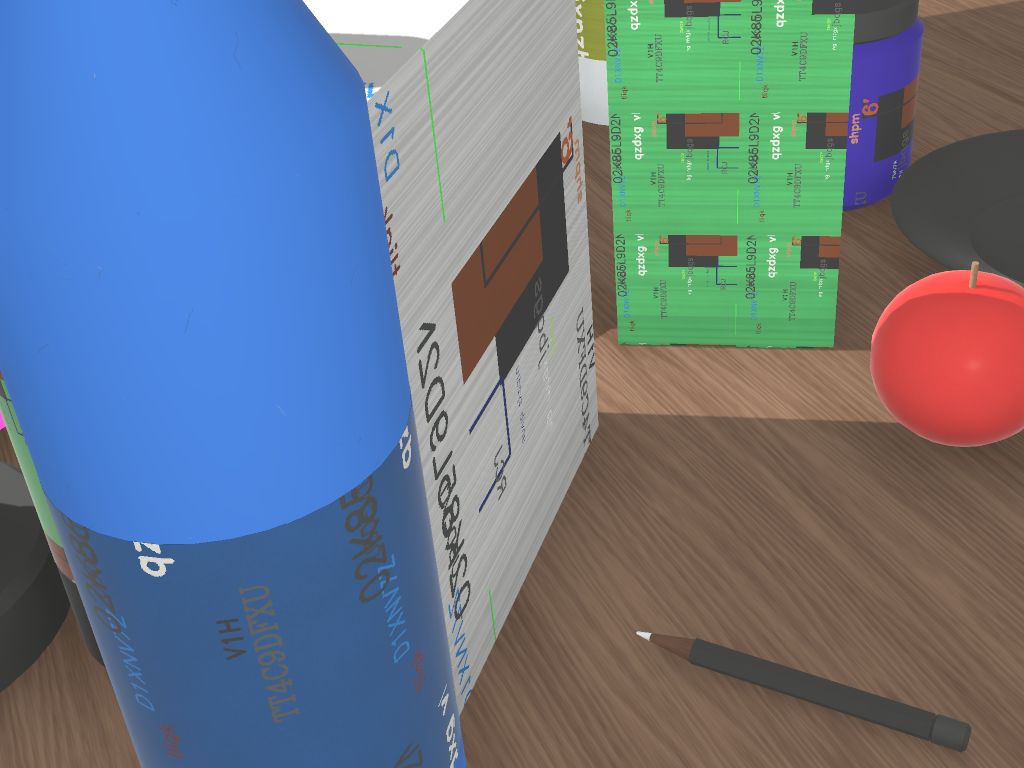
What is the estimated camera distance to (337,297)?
27.7 cm

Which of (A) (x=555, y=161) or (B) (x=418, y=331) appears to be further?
(A) (x=555, y=161)

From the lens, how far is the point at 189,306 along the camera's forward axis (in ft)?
0.845

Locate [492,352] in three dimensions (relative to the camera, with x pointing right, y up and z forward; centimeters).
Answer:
(-0.6, 1.0, 43.1)

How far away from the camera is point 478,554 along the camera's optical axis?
1.454ft

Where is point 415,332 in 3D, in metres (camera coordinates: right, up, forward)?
(-0.026, 0.014, 0.369)

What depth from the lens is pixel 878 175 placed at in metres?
0.687

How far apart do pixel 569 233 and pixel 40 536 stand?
0.216m

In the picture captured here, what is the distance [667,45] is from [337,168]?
29.6cm

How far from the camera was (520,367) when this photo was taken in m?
0.460

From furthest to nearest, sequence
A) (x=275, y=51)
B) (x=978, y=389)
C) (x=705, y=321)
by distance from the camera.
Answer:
(x=705, y=321)
(x=978, y=389)
(x=275, y=51)

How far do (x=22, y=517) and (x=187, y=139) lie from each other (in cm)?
28.9

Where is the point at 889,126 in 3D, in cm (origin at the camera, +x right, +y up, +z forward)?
(18.5, 12.6, 67.4)

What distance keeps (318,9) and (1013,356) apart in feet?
0.917

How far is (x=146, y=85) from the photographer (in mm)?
243

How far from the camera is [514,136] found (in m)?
0.424

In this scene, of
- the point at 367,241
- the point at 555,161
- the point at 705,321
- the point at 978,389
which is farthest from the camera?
the point at 705,321

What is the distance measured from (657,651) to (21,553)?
0.222 meters

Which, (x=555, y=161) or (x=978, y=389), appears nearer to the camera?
(x=555, y=161)

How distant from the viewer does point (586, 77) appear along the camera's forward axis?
798mm

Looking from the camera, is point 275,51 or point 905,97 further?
point 905,97

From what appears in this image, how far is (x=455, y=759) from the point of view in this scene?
1.250ft

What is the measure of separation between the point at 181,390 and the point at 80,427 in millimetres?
25
